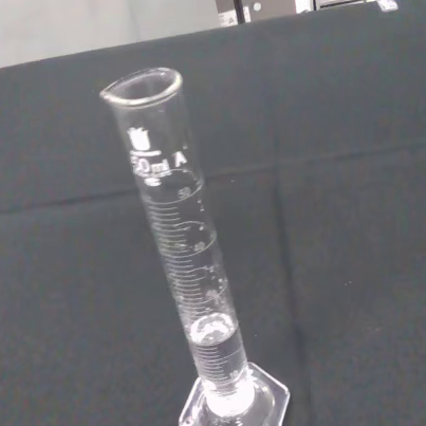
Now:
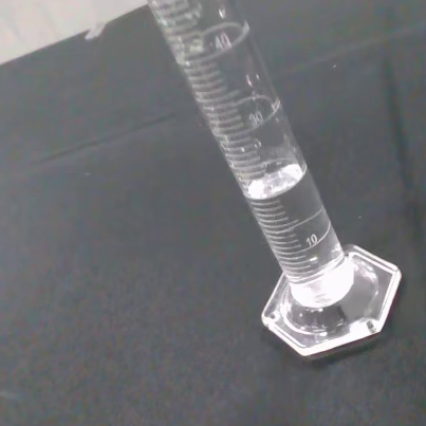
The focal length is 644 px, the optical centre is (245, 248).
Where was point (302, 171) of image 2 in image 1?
[233, 325]
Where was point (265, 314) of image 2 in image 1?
[182, 420]
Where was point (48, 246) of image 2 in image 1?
out of view
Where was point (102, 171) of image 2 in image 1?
[10, 246]
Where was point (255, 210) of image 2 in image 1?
[192, 350]
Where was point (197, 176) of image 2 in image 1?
[109, 269]
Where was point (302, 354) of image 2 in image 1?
out of view
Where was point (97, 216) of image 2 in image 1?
[10, 295]
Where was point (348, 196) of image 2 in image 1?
[246, 314]
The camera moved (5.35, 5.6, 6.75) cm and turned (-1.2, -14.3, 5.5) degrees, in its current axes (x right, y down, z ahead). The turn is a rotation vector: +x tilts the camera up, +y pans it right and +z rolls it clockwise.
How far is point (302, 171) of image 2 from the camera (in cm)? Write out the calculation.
Same point in image 1: (233, 325)
Lens distortion: small
With the camera's turn undone = (233, 325) rotated by (1.2, 14.3, -5.5) degrees = (403, 306)
Shift in y = 306 - 171 = 135 px
Pixels from centre = 306 - 248 = 58 px
Depth = (focal length * move down - pixels from centre * move ahead) / shift = (644 * 5.6 - 58 * 6.75) / 135 = (3606.4 - 391.5) / 135 = 3214.9 / 135 = 23.8 cm
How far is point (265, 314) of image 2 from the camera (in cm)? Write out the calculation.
Same point in image 1: (182, 420)
Lens distortion: small
With the camera's turn undone = (182, 420) rotated by (1.2, 14.3, -5.5) degrees = (360, 405)
Shift in x = 360 - 265 = 95 px
Pixels from centre = 360 - 245 = 115 px
Depth = (focal length * move right - pixels from centre * move ahead) / shift = (644 * 5.35 - 115 * 6.75) / 95 = (3445.4 - 776.25) / 95 = 2669.15 / 95 = 28.1 cm
